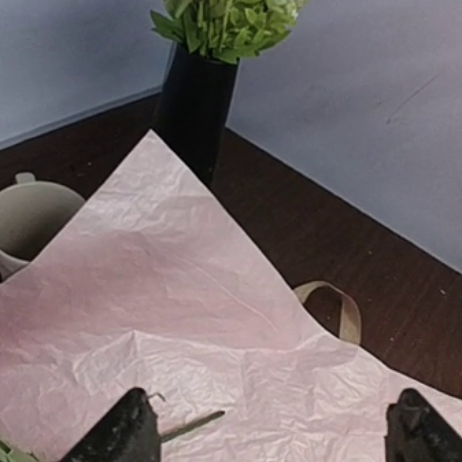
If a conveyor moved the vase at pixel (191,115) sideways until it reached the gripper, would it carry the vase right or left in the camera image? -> right
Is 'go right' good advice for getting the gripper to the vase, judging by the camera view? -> no
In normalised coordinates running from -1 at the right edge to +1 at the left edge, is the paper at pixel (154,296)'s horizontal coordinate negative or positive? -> positive
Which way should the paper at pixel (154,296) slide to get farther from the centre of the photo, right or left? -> left
